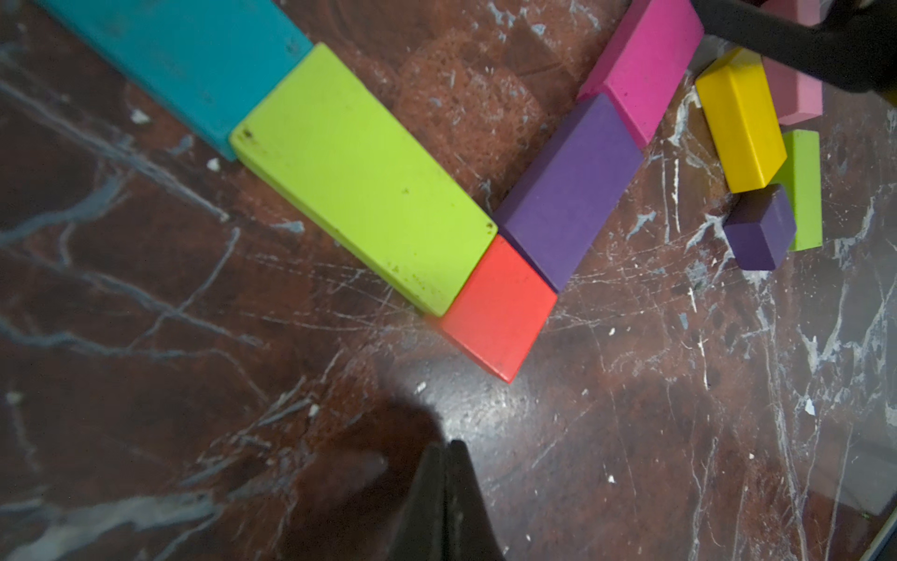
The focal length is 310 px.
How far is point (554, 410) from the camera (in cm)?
11.9
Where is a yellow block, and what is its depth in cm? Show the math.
Position in the image: (733, 86)
Opposite edges: (710, 128), (775, 111)
Size in the image = sqrt((775 - 710)^2 + (128 - 111)^2) = 67 px
True size ≈ 3.2 cm
Depth = focal length * true size / size in the image = 310 * 3.2 / 67 = 14.8 cm
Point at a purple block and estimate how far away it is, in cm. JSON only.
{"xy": [556, 209], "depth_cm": 9.8}
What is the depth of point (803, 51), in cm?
11.3
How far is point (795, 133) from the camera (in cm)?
16.4
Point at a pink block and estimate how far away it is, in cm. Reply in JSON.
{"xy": [637, 73], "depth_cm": 11.2}
